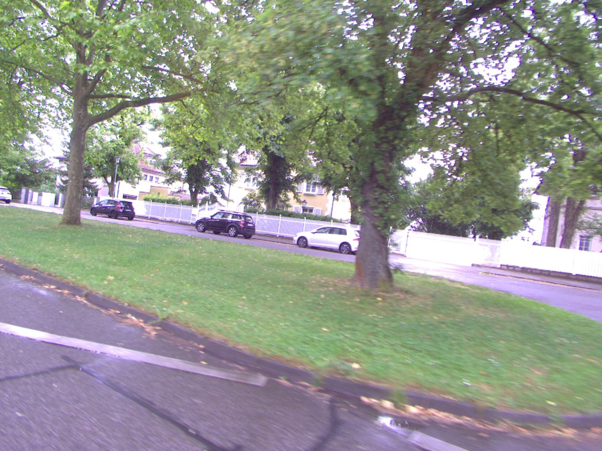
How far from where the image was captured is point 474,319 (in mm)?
6487

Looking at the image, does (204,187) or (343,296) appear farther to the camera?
(204,187)

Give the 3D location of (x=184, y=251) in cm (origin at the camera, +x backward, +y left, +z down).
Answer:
(-1186, 374, 79)

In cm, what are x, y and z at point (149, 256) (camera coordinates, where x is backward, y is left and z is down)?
(-1011, 415, 81)

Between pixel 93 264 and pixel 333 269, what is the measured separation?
623 cm

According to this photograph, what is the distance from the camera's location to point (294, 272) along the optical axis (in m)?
9.16

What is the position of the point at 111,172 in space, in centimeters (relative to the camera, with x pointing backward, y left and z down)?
(-3996, 2036, -545)

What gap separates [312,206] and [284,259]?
25.3 m

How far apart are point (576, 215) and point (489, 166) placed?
49.9 ft

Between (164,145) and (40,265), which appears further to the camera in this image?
(164,145)

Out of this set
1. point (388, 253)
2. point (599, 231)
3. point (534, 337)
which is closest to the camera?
point (534, 337)

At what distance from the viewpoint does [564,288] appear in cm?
1463

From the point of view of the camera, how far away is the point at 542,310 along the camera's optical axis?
824 cm

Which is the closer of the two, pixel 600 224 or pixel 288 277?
pixel 288 277

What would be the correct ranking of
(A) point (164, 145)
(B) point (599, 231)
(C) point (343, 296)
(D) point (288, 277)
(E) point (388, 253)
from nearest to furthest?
(C) point (343, 296) < (E) point (388, 253) < (D) point (288, 277) < (B) point (599, 231) < (A) point (164, 145)

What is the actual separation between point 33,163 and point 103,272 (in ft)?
162

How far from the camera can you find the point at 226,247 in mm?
13660

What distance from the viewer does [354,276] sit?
30.5 ft

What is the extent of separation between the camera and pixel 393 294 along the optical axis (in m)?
7.49

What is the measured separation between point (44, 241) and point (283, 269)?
307 inches

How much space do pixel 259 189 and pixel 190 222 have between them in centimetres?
659

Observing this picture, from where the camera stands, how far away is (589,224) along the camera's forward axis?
68.4ft

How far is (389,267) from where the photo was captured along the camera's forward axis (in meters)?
7.79
